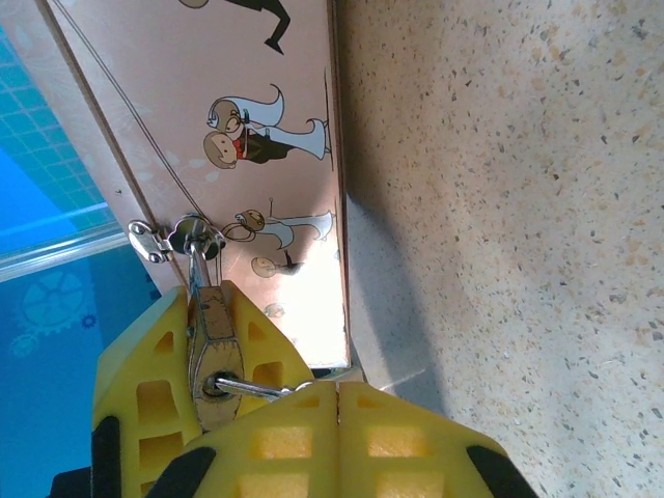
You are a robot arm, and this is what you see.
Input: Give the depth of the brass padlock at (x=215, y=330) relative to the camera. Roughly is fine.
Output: 100 millimeters
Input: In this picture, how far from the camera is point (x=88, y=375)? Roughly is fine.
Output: 757 millimeters
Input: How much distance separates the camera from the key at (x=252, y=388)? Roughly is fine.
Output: 106 millimeters
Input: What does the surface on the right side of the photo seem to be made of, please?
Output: Speckled stone or terrazzo
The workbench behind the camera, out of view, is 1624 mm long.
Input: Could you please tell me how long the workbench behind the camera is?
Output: 1624 mm
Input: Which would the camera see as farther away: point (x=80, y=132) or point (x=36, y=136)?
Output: point (x=36, y=136)
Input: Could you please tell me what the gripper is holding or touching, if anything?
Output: The yellow gripper fingers are around a small brass-coloured padlock.
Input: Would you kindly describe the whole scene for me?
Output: Yellow gripper fingers reach in from the bottom of the photo towards a small lock on the metal latch of a pale pink box decorated with cartoon figures. A speckled beige surface fills the right side, and there are bright blue areas on the left.
